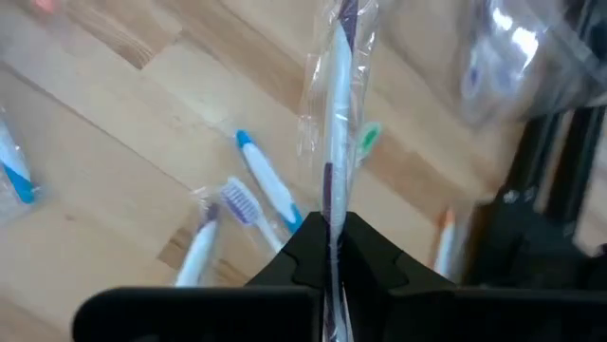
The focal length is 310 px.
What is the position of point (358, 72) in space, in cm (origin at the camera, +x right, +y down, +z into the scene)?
(4.5, -8.2, 25.5)

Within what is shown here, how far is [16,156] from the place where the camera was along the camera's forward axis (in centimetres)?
15.9

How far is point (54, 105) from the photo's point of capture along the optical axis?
0.177 metres

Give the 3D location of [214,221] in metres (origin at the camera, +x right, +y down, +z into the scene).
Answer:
(-0.056, 0.031, 0.195)

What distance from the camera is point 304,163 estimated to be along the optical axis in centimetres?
22.4

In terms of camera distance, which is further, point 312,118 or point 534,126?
point 534,126

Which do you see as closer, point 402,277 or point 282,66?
point 402,277

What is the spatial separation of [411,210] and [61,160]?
0.785ft

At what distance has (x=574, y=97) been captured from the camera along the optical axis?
1.096ft

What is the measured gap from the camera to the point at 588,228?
29.9 cm

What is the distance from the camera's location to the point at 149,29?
0.204m

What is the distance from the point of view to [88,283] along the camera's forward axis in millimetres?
168

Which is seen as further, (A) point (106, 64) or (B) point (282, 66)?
(B) point (282, 66)

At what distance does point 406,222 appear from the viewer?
0.244 meters

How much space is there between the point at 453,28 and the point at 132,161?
1.016ft

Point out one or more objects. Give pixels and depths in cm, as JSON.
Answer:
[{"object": "purple wrapped toothbrush", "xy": [338, 113], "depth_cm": 10.7}]

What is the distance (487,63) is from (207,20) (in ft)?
0.840

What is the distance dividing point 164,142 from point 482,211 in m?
0.264
